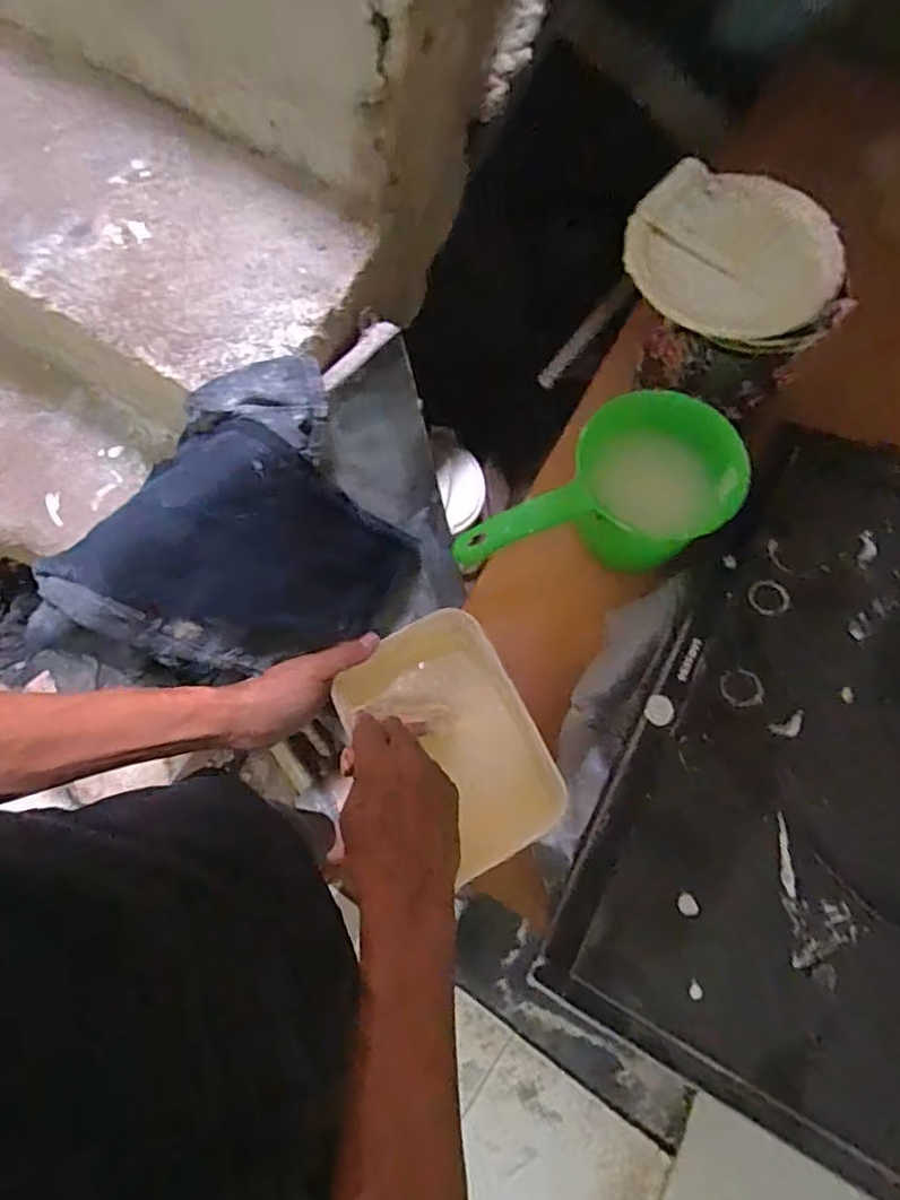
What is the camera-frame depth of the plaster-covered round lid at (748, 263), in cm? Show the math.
Opposite edges: (622, 254), (846, 254)
Physical size across the view: about 19.6 cm
Size in pixels = 846 - 622 = 224 px
Focal length: about 660 px
Depth = focal length * physical size / size in pixels = 660 * 19.6 / 224 = 57.8 cm
